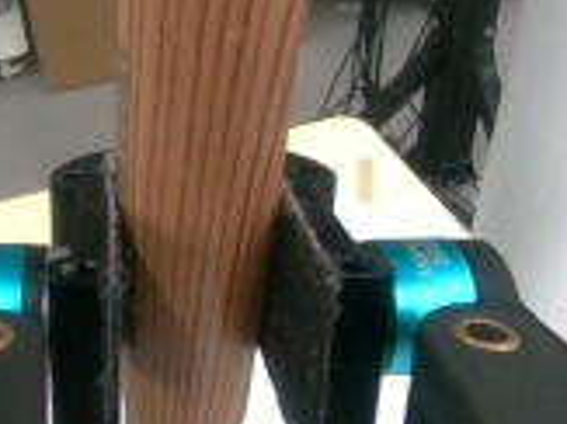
1. Would you say the spot at pixel 481,57 is behind the spot at pixel 325,29, depth-wise, from the camera's view? Answer yes or no.
no
2. Please report the distance between the lens and the spot at pixel 81,342. [mm] A rough figure will do.
roughly 76 millimetres
3. depth of the spot at pixel 391,39
[mm] A rough figure will do.
roughly 2124 millimetres
